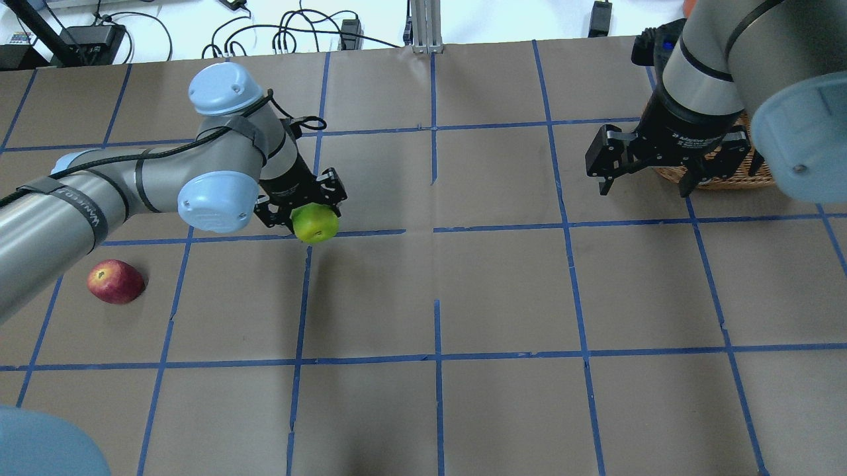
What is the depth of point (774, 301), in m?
0.796
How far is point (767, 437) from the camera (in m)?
0.714
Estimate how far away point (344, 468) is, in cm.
72.2
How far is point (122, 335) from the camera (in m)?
0.831
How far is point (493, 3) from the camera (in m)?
1.232
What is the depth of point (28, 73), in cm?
113.1
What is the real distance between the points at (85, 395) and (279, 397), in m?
0.343
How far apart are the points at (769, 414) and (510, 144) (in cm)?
63.6
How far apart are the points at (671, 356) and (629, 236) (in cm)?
22.3
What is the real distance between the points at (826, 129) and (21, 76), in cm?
151.4
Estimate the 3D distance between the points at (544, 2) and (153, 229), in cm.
109.5
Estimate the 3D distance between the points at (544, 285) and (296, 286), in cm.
45.5
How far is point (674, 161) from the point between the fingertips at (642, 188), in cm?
7.3
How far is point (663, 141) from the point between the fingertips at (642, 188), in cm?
13.5
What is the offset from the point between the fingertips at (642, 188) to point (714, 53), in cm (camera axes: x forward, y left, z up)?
-21.7, 4.9, 7.5
